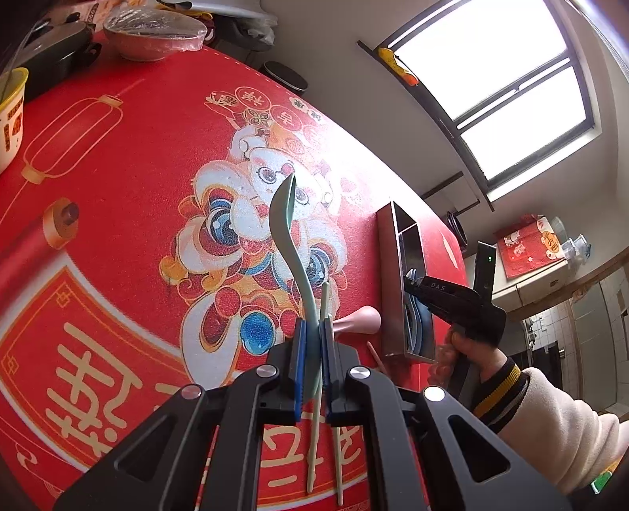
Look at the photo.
- Tell me the distance between the camera and the spot at pixel (x=507, y=343). In centimeters, please. No need to be exact.
- 251 centimetres
- The spot at pixel (x=381, y=108) and the spot at pixel (x=460, y=333): distance, in centimeters? No need to be exact.
- 122 centimetres
- How far into the scene is the spot at pixel (x=381, y=108), counting from the camera, in centimeters? No need to be exact.
- 108 centimetres
- Need depth of the spot at pixel (x=318, y=299) from the camera. In centimeters, please. No need to be exact.
- 27 centimetres
- Where along the depth axis is the spot at pixel (x=211, y=156), counting from the camera, in centimeters? No need to be exact.
- 25 centimetres
